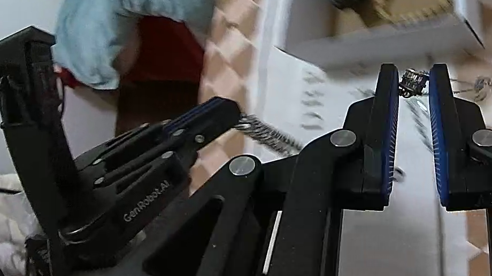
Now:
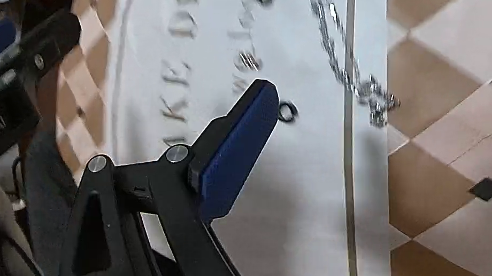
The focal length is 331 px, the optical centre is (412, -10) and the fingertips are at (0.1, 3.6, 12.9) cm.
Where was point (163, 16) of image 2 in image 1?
[294, 115]
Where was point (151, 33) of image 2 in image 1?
[285, 127]
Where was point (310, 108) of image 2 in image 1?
[412, 170]
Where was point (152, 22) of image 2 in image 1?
[284, 119]
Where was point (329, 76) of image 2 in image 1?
[423, 148]
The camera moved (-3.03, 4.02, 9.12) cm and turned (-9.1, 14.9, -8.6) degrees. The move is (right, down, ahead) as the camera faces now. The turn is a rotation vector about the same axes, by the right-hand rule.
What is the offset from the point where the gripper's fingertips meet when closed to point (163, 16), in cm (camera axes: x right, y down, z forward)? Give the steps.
Match in image 1: (294, 115)
Lens distortion: too large to triangulate
Depth by eye ≈ 20.8 cm
Right of the camera ≈ -19.8 cm
Down from the camera ≈ 2.1 cm
From the fingertips = (right, down, depth) − fingertips = (-19.8, 2.1, 20.8) − (0.1, 3.6, 12.9) = (-19.9, -1.5, 7.9) cm
Would the fingertips close on that exact spot? no
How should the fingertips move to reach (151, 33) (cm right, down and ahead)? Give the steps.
Match in image 1: (285, 127)
Lens distortion: too large to triangulate
Depth by eye ≈ 20.4 cm
Right of the camera ≈ -21.2 cm
Down from the camera ≈ 3.5 cm
From the fingertips = (right, down, depth) − fingertips = (-21.2, 3.5, 20.4) − (0.1, 3.6, 12.9) = (-21.3, -0.1, 7.5) cm
Would the fingertips close on that exact spot? no
